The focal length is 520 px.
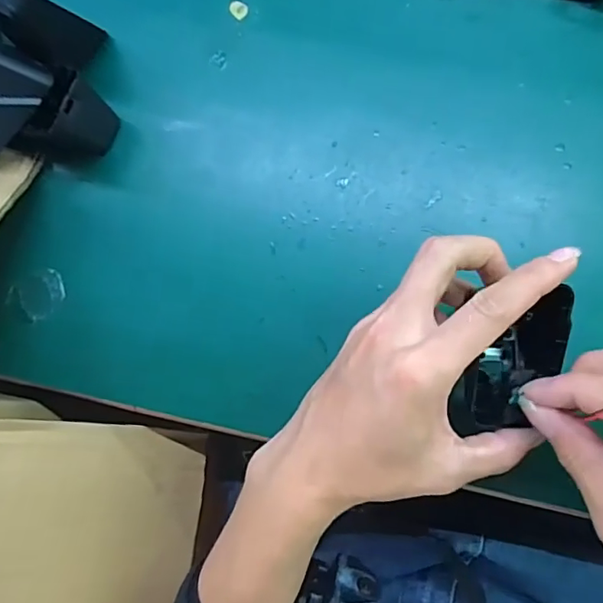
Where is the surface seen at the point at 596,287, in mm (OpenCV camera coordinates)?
(171, -8, 285)

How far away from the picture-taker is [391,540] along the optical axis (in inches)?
15.12

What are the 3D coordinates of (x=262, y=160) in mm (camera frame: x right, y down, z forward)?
(-23, -88, 336)

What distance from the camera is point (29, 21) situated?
1.049 ft

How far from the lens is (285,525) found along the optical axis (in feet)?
0.777

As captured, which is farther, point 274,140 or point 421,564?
point 421,564

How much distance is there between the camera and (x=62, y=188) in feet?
1.167

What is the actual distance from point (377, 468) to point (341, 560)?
109 millimetres

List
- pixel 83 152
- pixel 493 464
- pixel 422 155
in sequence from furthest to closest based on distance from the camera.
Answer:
pixel 83 152
pixel 422 155
pixel 493 464

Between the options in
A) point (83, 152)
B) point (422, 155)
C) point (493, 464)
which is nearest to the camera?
point (493, 464)

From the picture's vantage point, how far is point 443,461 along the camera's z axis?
22.3 centimetres

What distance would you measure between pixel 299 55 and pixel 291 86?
2.1 cm

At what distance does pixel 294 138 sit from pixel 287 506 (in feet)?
0.715

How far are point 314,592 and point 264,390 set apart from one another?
11.7 cm

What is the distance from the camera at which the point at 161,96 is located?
352mm

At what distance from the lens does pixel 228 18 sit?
352 millimetres

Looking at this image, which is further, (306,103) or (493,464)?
(306,103)

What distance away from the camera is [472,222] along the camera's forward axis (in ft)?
0.989

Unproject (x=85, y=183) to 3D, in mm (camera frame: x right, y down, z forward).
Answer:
(-136, -76, 357)

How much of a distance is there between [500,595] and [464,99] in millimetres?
351

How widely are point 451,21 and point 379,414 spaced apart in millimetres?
261

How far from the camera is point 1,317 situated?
1.162 feet
